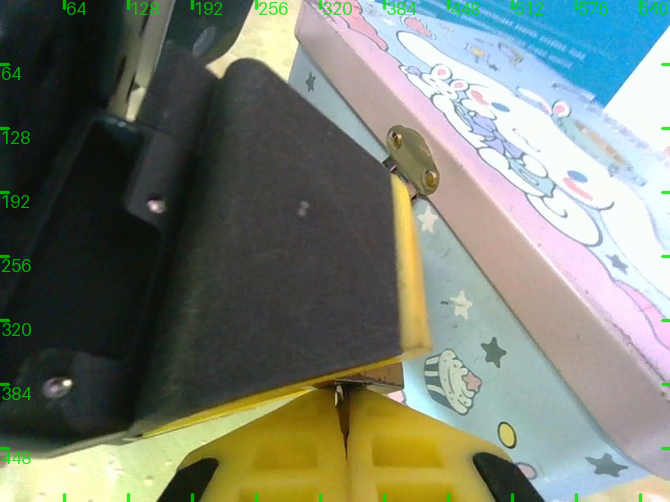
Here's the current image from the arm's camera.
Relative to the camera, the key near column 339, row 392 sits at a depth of 8.7 centimeters.
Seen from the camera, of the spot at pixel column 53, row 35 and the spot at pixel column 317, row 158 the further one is the spot at pixel column 317, row 158.
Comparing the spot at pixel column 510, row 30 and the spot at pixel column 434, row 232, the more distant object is the spot at pixel column 510, row 30.
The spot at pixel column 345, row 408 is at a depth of 8.1 centimeters.
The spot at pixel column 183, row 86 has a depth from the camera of 6.3 centimeters.
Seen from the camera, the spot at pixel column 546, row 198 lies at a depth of 10.5 centimeters.
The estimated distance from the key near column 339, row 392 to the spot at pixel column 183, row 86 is 6.6 centimeters.
